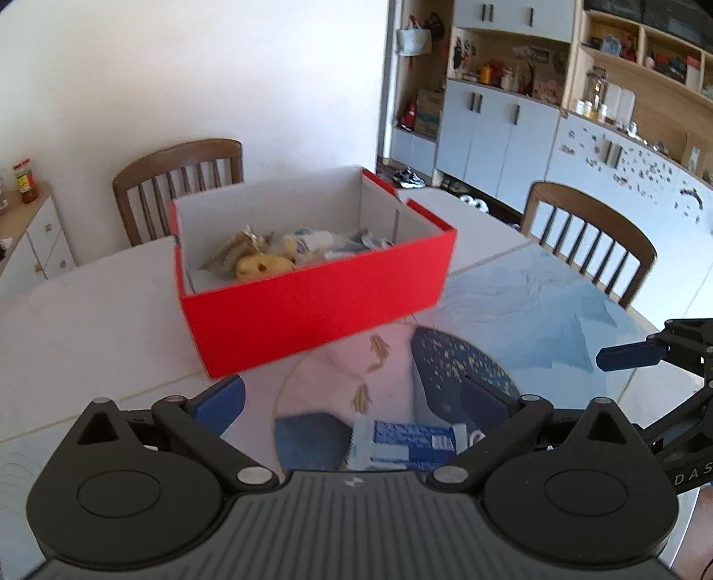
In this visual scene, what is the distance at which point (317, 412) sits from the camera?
0.283 metres

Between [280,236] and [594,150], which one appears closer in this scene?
[280,236]

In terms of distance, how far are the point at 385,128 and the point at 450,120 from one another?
0.798 metres

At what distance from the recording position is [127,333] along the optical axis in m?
0.330

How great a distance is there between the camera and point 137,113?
75.8 cm

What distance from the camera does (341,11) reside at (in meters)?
0.868

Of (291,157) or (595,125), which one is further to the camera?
(595,125)

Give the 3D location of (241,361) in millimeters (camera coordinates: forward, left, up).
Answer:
(298, 105, -60)

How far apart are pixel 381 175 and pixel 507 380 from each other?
2.749 metres

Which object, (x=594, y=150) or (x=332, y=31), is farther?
(x=594, y=150)

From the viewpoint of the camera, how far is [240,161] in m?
1.002

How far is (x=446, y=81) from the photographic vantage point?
6.994ft

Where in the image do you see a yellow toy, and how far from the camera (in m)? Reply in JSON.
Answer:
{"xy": [263, 266], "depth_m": 0.367}

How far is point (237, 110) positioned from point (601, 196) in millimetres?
1908

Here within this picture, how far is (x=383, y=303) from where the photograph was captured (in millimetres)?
345

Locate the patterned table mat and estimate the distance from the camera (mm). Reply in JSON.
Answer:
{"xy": [534, 303], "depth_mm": 420}

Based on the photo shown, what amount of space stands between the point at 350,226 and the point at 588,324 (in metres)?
0.393

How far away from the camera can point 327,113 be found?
1123 mm

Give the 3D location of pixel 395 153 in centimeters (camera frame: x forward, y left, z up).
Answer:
(296.6, -39.6, 137.1)
